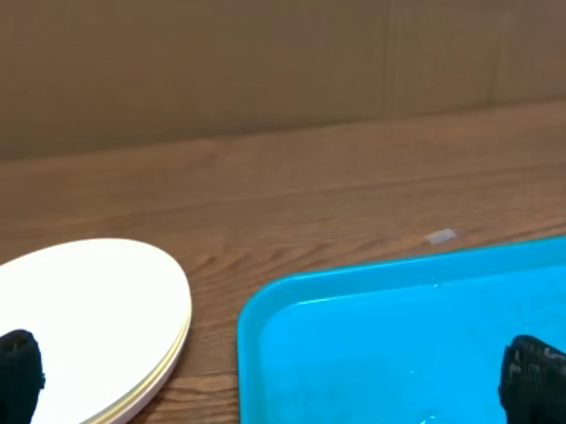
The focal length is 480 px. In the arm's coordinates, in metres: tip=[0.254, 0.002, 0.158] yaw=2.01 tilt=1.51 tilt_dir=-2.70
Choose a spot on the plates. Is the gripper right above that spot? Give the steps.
Plates: at (49, 333)
Going straight down, the gripper lands: below the picture
Gap right in the picture ≈ -0.171 m
Gap up in the picture ≈ 0.173 m
Picture right, in the arm's axes = (cos(yaw), sin(yaw)) = (cos(2.01), sin(2.01)) = (-0.425, 0.905)
Picture up, in the arm's axes = (-sin(yaw), cos(yaw)) = (-0.905, -0.425)
Move = gap right × picture right + gap up × picture up = -0.171 × (-0.425, 0.905) + 0.173 × (-0.905, -0.425) = (-0.084, -0.228) m
Target = tip + move = (0.254, 0.002) + (-0.084, -0.228) = (0.170, -0.226) m
Distance to move = √((-0.084)² + (-0.228)²) = 0.243 m
Lined up (within 0.02 m)? 0.243 ≥ 0.02, so no
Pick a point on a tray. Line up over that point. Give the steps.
Tray: at (461, 348)
Going straight down, the gripper lands: below the picture
Gap right in the picture ≈ 0.105 m
Gap up in the picture ≈ 0.141 m
Picture right, in the arm's axes = (cos(yaw), sin(yaw)) = (cos(2.01), sin(2.01)) = (-0.425, 0.905)
Picture up, in the arm's axes = (-sin(yaw), cos(yaw)) = (-0.905, -0.425)
Move = gap right × picture right + gap up × picture up = 0.105 × (-0.425, 0.905) + 0.141 × (-0.905, -0.425) = (-0.172, 0.035) m
Target = tip + move = (0.254, 0.002) + (-0.172, 0.035) = (0.082, 0.037) m
Distance to move = √((-0.172)² + 0.035²) = 0.176 m
Lined up before moving (within 0.02 m)? 0.176 ≥ 0.02, so no
